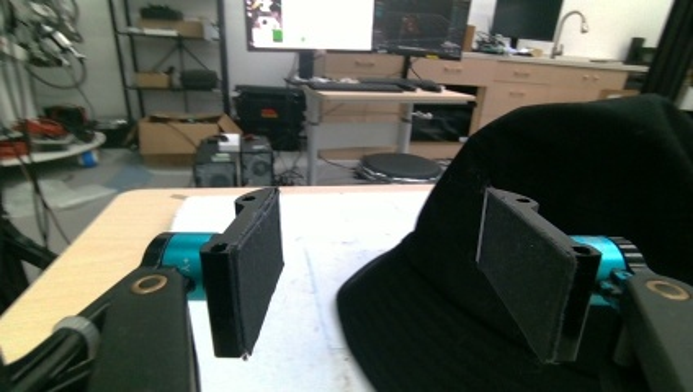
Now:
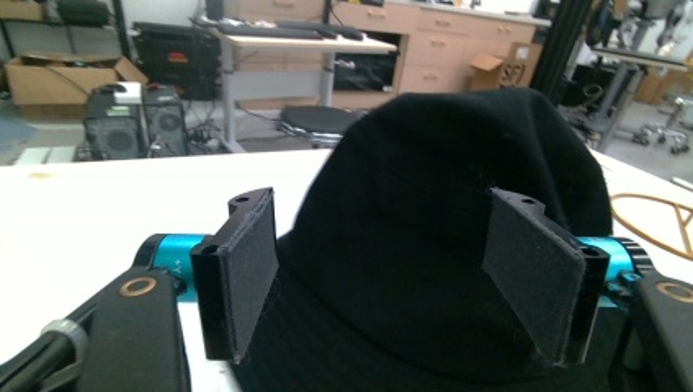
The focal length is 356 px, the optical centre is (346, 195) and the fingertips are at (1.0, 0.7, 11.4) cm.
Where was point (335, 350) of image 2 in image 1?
[462, 340]
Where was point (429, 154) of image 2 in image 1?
[551, 157]
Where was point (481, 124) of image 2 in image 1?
[608, 125]
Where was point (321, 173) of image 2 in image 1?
[443, 177]
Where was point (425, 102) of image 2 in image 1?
[547, 109]
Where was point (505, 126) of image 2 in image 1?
[636, 123]
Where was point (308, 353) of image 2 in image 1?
[432, 344]
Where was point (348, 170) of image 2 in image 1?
[469, 175]
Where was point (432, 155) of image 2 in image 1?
[554, 158]
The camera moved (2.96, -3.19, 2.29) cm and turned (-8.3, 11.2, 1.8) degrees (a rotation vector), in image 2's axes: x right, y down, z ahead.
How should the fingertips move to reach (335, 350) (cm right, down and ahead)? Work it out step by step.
In image 1: (462, 340)
Lens distortion: small
Without the rotation = (462, 340) rotated by (8.3, -11.2, -1.8) degrees = (389, 276)
Shift in y = 276 - 350 = -74 px
Pixels from centre = 276 - 195 = 81 px
Depth = (focal length * move down - pixels from centre * move ahead) / shift = (356 * (-3.19) - 81 * 2.29) / (-74) = (-1135.64 - 185.49) / (-74) = -1321.13 / (-74) = 17.9 cm
Right of the camera = (x - centre x) * depth / focal length = (335 - 346) * 17.9 / 356 = -0.6 cm
Down from the camera = (y - centre y) * depth / focal length = (350 - 195) * 17.9 / 356 = 7.8 cm
From the fingertips = (right, down, depth) - fingertips = (-0.6, 7.8, 17.9) - (1.0, 0.7, 11.4) = (-1.6, 7.1, 6.5) cm
Between the fingers? no
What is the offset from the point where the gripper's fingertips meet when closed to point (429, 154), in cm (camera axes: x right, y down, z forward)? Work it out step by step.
In image 1: (551, 157)
Lens distortion: small
Without the rotation = (551, 157) rotated by (8.3, -11.2, -1.8) degrees = (469, 104)
Shift in y = 104 - 154 = -50 px
Pixels from centre = 104 - 195 = -91 px
Depth = (focal length * move down - pixels from centre * move ahead) / shift = (356 * (-3.19) - (-91) * 2.29) / (-50) = (-1135.64 - (-208.39)) / (-50) = -927.25 / (-50) = 18.5 cm
Right of the camera = (x - centre x) * depth / focal length = (429 - 346) * 18.5 / 356 = 4.3 cm
Down from the camera = (y - centre y) * depth / focal length = (154 - 195) * 18.5 / 356 = -2.1 cm
From the fingertips = (right, down, depth) - fingertips = (4.3, -2.1, 18.5) - (1.0, 0.7, 11.4) = (3.3, -2.8, 7.1) cm
Between the fingers? no
